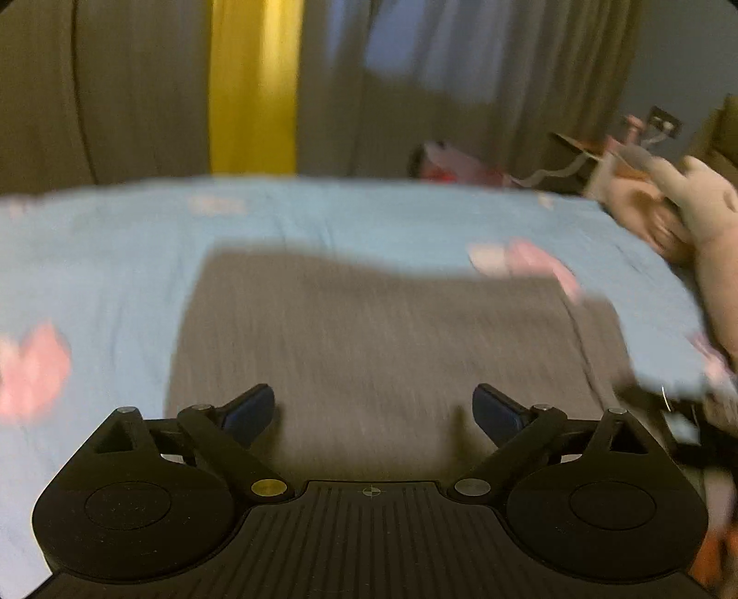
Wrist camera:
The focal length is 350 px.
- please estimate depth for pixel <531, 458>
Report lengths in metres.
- About 0.071 m from the camera.
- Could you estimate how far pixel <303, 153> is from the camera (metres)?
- Somewhere near 1.033 m.
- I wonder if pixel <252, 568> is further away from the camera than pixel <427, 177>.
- no
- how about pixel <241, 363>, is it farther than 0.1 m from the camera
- yes
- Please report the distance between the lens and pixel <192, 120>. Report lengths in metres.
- Pixel <192, 120> sits about 0.840 m away.
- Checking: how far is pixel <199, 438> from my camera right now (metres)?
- About 0.076 m from the camera.
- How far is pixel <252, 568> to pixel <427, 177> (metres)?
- It's about 1.230 m.
